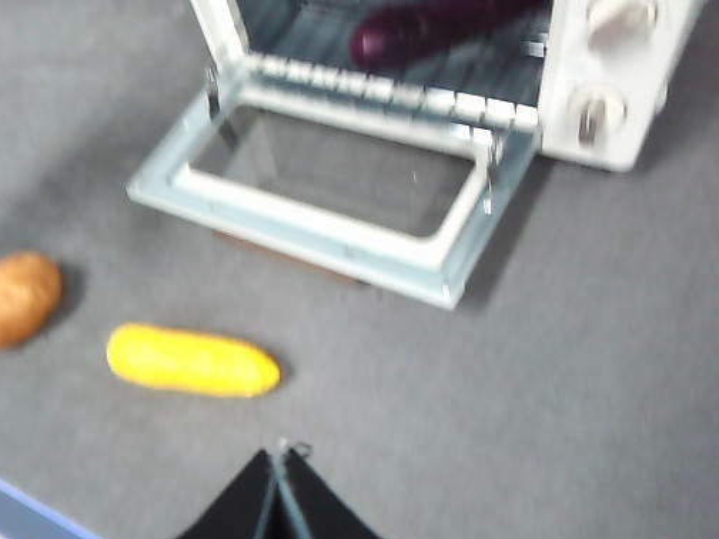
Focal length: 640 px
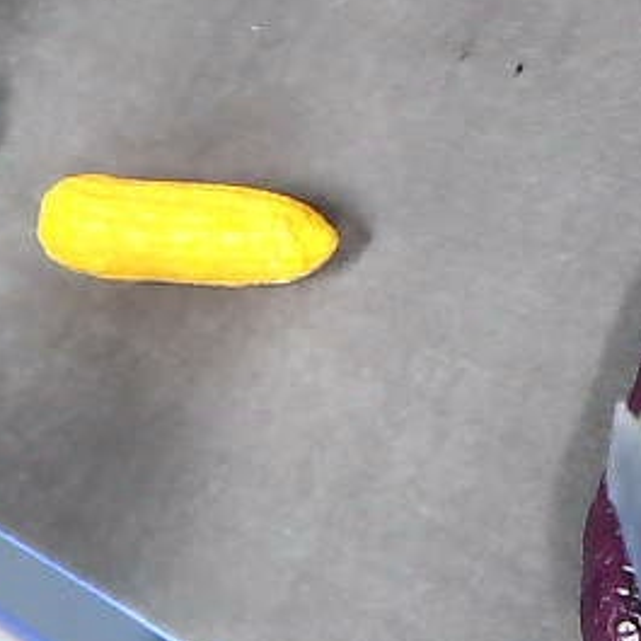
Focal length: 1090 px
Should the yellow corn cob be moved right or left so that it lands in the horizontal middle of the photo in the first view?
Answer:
Right
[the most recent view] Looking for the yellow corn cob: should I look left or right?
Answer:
Left
